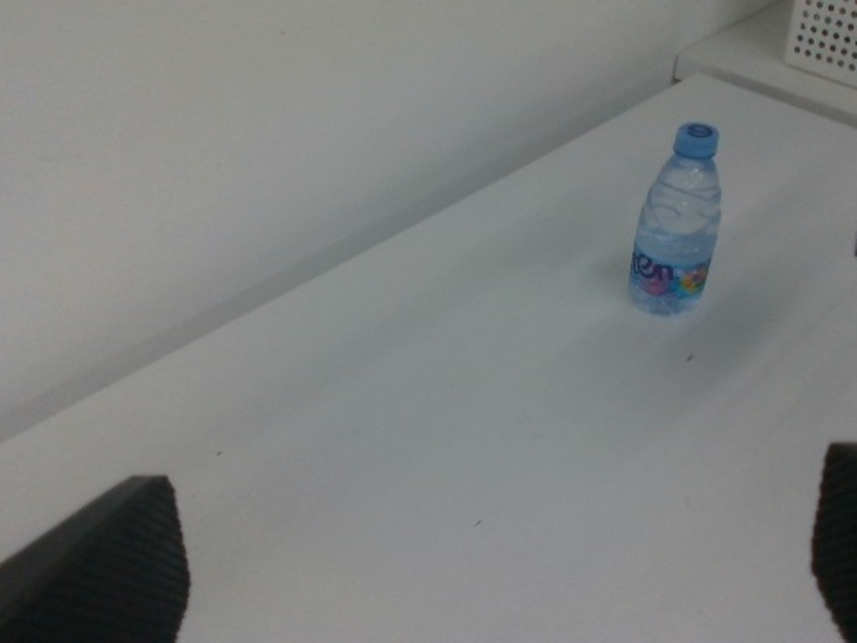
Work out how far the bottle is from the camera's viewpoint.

about 25.3 in

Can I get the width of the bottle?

about 2.3 in

